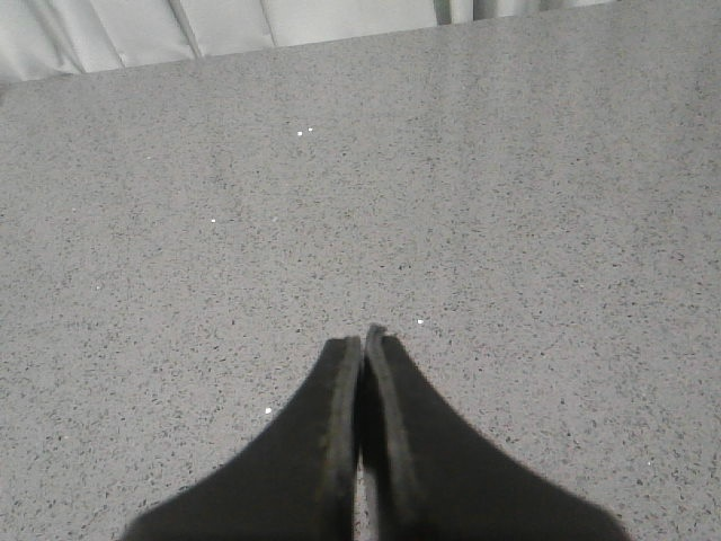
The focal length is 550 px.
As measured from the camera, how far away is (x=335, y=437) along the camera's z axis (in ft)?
0.258

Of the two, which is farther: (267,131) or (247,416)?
(267,131)

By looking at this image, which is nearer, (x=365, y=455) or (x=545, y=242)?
(x=365, y=455)

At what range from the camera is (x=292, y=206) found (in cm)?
47.3

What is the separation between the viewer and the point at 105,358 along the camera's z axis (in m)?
0.385

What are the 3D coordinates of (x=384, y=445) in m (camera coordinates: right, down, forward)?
(0.003, 0.030, 0.082)

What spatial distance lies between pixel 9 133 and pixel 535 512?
68.5cm

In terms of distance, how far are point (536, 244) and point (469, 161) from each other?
0.109 metres

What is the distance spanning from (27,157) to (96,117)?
0.264 ft

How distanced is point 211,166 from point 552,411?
1.197ft

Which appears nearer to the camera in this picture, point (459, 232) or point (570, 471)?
point (570, 471)

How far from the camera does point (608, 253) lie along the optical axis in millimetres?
402

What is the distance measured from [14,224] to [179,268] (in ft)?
0.586

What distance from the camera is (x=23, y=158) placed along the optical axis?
0.565 metres

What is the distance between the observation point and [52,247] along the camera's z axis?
469 mm

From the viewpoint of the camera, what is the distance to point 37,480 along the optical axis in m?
0.330

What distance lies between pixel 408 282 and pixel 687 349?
181mm

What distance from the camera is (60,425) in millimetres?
354

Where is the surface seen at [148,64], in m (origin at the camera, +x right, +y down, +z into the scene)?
(-0.258, -0.218, 0.673)

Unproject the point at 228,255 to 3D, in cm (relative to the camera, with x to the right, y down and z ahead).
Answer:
(-10.7, 0.8, 44.1)

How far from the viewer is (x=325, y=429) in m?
0.081

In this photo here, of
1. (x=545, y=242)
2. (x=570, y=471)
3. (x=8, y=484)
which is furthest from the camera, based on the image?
(x=545, y=242)

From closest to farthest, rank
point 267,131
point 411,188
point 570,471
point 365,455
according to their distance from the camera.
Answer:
point 365,455, point 570,471, point 411,188, point 267,131
